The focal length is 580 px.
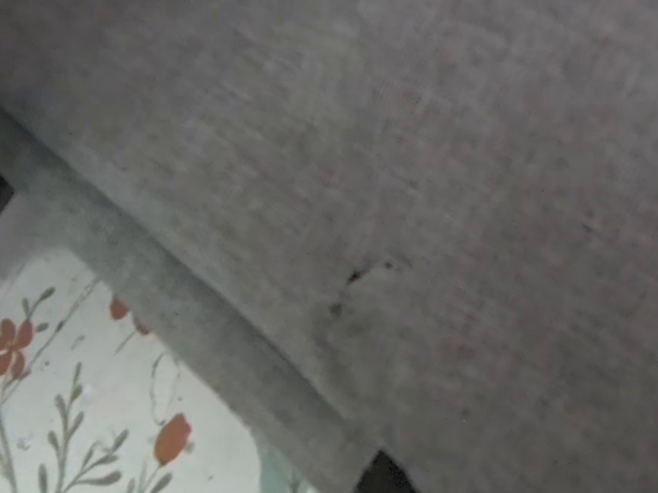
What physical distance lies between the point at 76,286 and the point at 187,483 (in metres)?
0.05

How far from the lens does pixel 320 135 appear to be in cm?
7.8

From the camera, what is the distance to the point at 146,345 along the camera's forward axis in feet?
0.45

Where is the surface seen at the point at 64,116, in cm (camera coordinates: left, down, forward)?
(3.5, -1.7, 9.3)

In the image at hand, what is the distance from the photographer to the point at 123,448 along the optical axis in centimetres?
13.4

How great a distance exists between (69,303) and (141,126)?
0.234 ft

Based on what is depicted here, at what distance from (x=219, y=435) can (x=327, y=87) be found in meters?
0.07

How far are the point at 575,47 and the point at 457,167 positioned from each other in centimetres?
2.1

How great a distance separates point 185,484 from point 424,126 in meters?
0.09

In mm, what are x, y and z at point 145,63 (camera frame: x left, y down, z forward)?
(24, -24, 90)

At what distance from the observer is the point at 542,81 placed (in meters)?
0.07

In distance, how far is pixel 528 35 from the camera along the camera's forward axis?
0.231 ft

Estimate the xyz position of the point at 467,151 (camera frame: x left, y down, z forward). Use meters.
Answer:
(-0.018, -0.011, 0.071)

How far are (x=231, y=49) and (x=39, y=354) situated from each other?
0.09 metres

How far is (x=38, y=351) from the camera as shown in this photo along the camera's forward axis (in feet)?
0.49

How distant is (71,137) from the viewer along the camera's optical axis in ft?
0.30

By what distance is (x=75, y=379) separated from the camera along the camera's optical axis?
0.468 ft

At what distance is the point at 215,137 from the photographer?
0.274 ft
